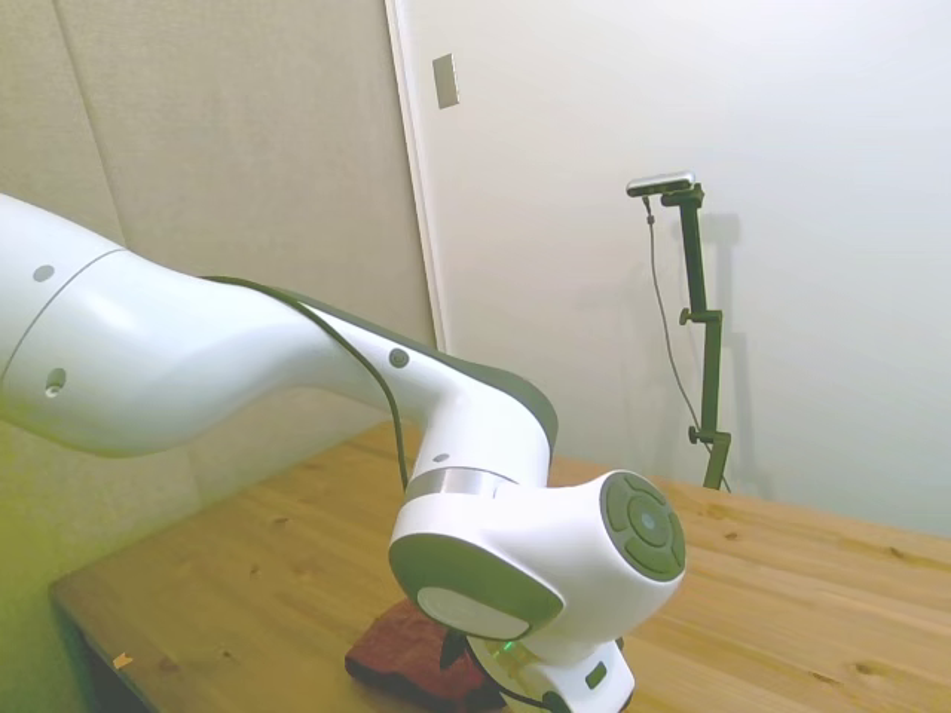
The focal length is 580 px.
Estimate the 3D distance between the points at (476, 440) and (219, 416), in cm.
15.7
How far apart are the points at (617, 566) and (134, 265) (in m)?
0.307
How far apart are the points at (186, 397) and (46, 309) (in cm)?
7.5
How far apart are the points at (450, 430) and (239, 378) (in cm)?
13.9
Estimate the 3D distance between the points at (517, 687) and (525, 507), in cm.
21.3
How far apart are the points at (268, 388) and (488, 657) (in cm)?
29.2
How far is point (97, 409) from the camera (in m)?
0.282
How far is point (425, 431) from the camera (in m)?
0.423
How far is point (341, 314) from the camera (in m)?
0.398
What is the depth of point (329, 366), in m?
0.395
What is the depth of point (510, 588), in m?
0.331
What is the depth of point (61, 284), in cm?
28.3
